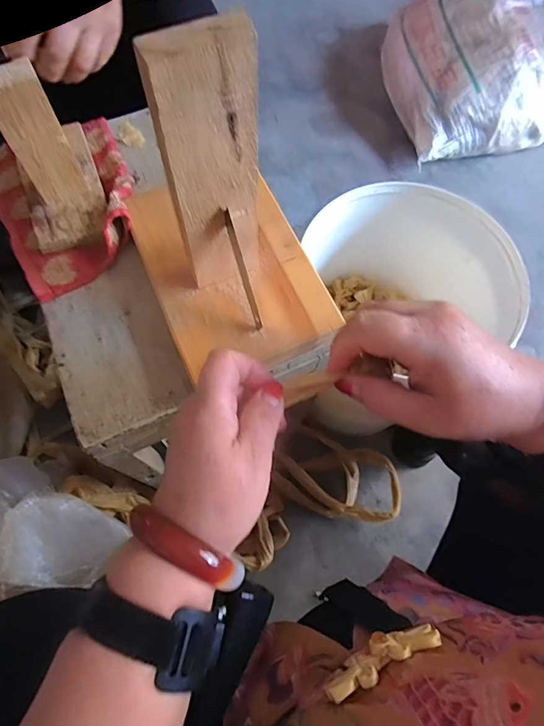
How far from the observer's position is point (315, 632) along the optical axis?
33.9 centimetres

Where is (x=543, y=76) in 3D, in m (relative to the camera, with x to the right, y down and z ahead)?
(0.627, -0.660, 1.020)

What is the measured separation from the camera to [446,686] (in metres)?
0.207

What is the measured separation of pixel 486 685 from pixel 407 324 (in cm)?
17.6

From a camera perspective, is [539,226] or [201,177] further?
[539,226]

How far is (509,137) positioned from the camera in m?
1.082

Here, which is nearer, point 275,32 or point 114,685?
point 114,685

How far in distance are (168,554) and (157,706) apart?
0.064 meters

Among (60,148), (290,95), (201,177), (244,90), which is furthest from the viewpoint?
(290,95)

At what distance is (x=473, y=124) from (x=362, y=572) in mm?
1031

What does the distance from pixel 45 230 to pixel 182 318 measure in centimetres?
17.1

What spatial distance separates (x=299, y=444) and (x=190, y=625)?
579 millimetres

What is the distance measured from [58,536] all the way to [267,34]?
1.411m

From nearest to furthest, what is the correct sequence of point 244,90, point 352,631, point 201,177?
point 244,90
point 201,177
point 352,631

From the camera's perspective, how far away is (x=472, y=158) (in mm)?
1110

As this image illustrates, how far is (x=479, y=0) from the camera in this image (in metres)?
1.057

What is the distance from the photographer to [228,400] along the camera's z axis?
24.5 centimetres

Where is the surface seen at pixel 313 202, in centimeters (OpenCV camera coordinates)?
(10.4, -40.0, 108.4)

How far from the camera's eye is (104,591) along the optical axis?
0.674 ft

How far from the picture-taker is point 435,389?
9.25 inches

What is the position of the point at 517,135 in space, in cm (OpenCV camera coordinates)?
(60.6, -56.0, 108.6)

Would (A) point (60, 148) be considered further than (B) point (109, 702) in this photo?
Yes

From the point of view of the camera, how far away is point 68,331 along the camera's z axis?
38.9 centimetres
